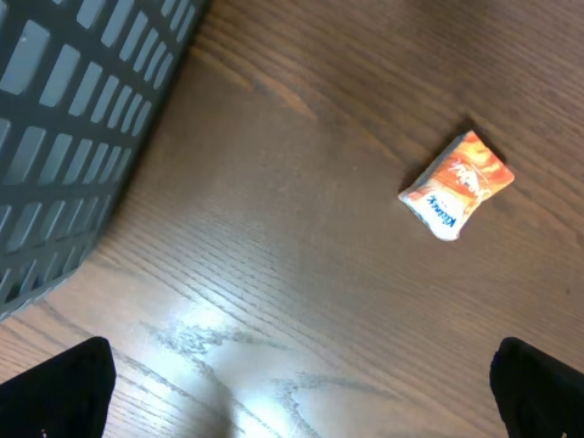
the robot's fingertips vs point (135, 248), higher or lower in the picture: lower
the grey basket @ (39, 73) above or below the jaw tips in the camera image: above
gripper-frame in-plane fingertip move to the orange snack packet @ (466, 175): right: 12.6 cm, then down: 2.9 cm
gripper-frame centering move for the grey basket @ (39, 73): left: 9.8 cm, then up: 5.7 cm
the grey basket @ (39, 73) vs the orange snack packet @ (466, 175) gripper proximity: grey basket
